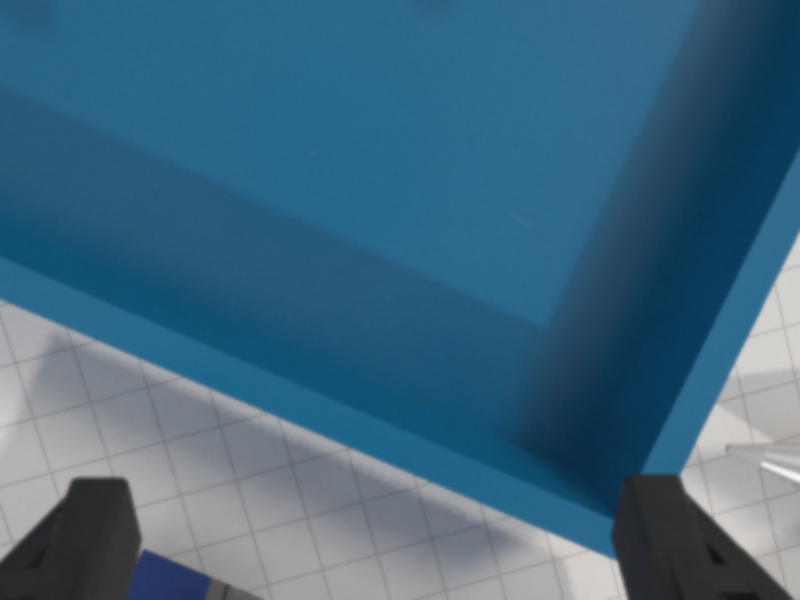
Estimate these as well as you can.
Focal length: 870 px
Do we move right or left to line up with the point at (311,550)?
left
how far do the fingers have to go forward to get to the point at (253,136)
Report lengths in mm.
66 millimetres
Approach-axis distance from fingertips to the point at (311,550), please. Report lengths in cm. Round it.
3 centimetres
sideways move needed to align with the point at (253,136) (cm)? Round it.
left: 2 centimetres
